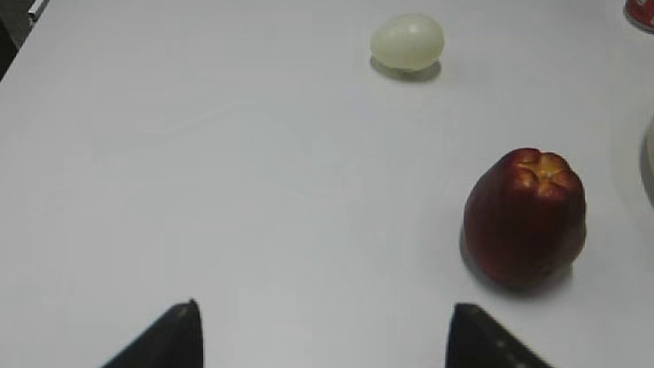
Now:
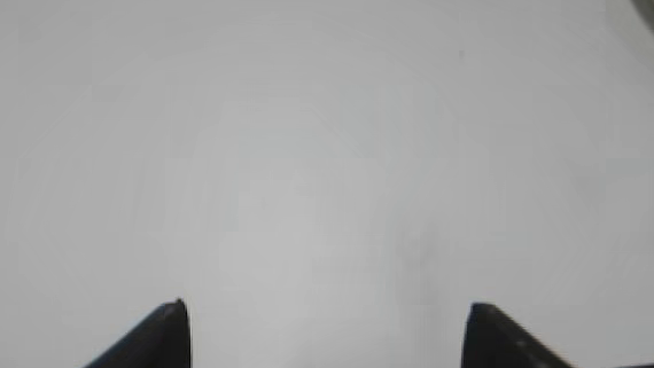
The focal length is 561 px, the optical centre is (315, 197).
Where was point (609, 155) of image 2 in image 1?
[628, 327]
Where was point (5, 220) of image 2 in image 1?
[87, 276]
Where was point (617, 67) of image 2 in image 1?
[638, 254]
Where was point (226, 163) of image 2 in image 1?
[286, 266]
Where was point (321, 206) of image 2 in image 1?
[363, 319]
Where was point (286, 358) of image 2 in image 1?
out of view
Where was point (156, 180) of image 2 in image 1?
[223, 268]
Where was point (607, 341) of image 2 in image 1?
out of view
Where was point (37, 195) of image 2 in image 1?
[120, 260]
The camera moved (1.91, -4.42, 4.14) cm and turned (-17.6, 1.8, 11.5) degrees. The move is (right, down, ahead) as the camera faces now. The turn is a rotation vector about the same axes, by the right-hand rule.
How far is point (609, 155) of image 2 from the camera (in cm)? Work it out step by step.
Same point in image 1: (628, 327)
Lens distortion: small
With the camera's turn undone = (628, 327) rotated by (17.6, -1.8, -11.5) degrees = (605, 91)
Shift in y = 91 - 155 = -64 px
Pixels from centre = 91 - 197 = -106 px
Depth = (focal length * move down - pixels from centre * move ahead) / shift = (561 * (-4.42) - (-106) * 4.14) / (-64) = (-2479.62 - (-438.84)) / (-64) = -2040.78 / (-64) = 31.9 cm
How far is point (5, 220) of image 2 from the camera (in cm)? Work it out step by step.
Same point in image 1: (87, 276)
Lens distortion: small
With the camera's turn undone = (87, 276) rotated by (17.6, -1.8, -11.5) degrees = (71, 150)
Shift in y = 150 - 220 = -70 px
Pixels from centre = 150 - 197 = -47 px
Depth = (focal length * move down - pixels from centre * move ahead) / shift = (561 * (-4.42) - (-47) * 4.14) / (-70) = (-2479.62 - (-194.58)) / (-70) = -2285.04 / (-70) = 32.6 cm
